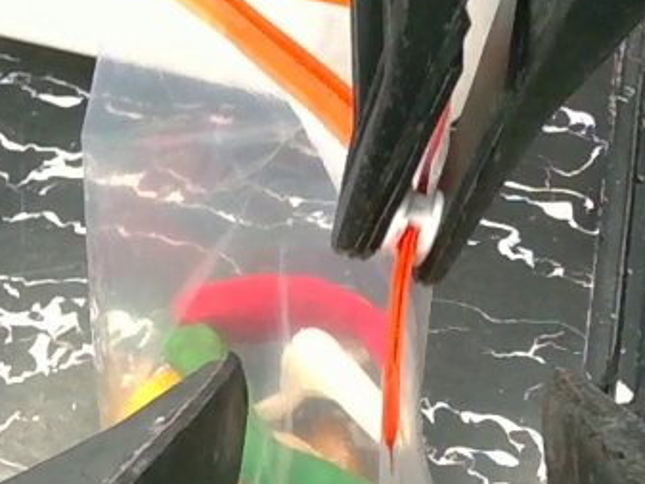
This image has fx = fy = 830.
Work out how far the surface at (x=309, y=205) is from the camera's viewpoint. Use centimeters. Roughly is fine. approximately 47 cm
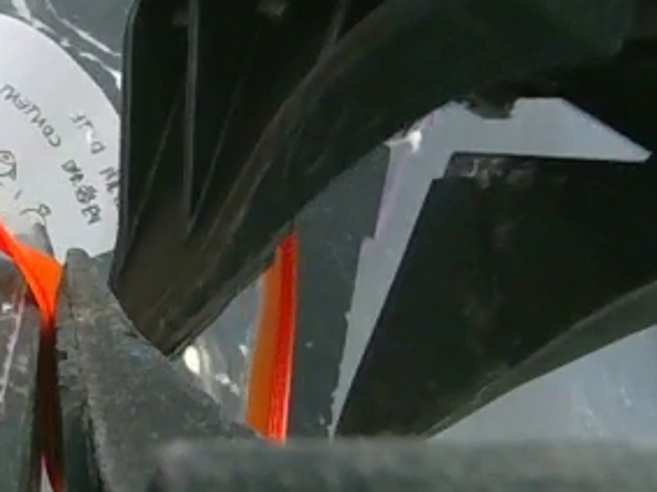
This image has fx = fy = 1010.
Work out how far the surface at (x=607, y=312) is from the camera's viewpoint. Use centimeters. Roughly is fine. approximately 21 cm
